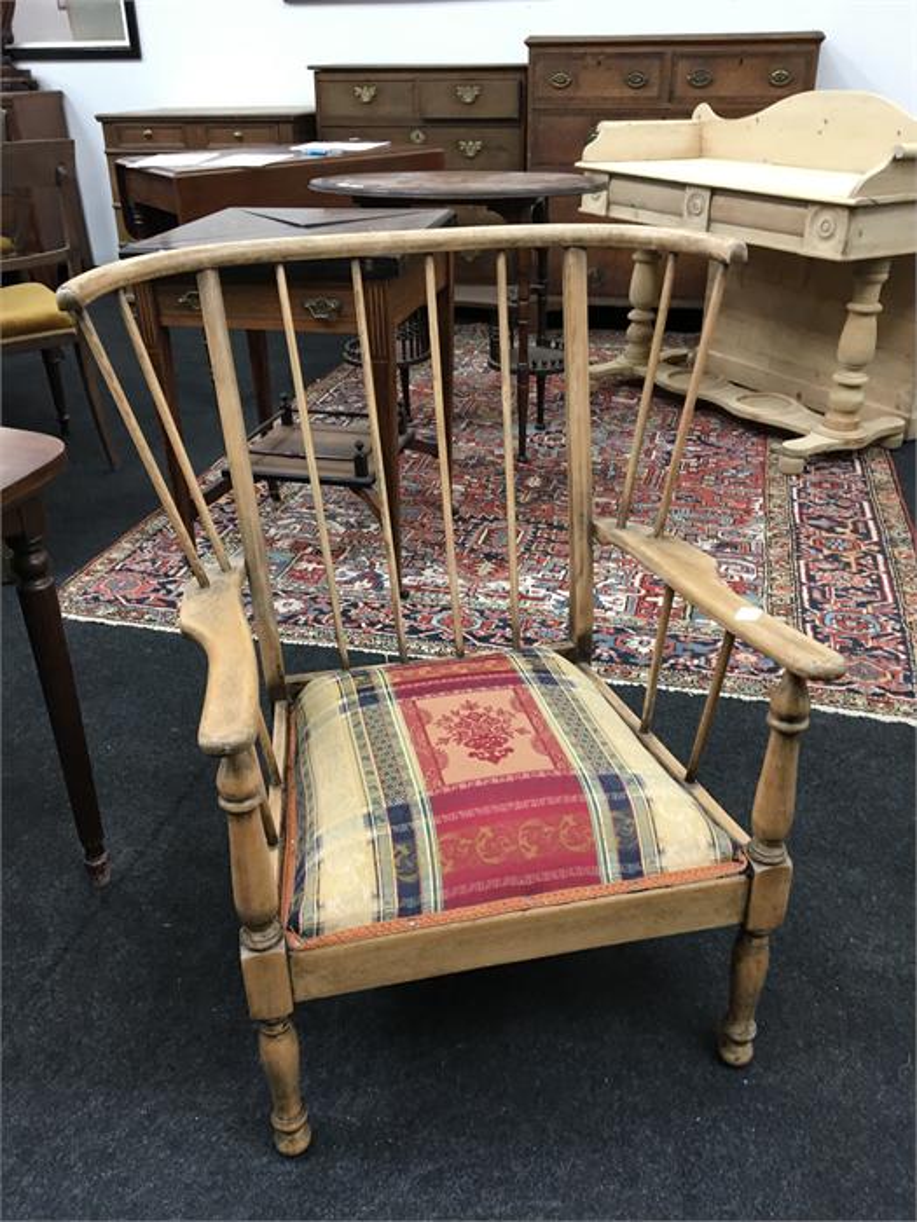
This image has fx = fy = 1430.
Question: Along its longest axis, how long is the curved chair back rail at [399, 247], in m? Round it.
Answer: Approximately 0.9m

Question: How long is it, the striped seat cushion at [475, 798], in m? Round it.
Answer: Approximately 0.5m

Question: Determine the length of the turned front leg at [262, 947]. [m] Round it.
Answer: Approximately 0.4m

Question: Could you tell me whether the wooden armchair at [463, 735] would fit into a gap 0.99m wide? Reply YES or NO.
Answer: YES

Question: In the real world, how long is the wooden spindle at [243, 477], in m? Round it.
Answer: Approximately 0.6m

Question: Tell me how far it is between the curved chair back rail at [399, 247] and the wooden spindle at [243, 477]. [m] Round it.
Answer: Approximately 0.4m

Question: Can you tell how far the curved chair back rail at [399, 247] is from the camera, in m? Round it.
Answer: Approximately 1.8m

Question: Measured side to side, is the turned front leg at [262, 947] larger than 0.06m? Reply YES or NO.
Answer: NO

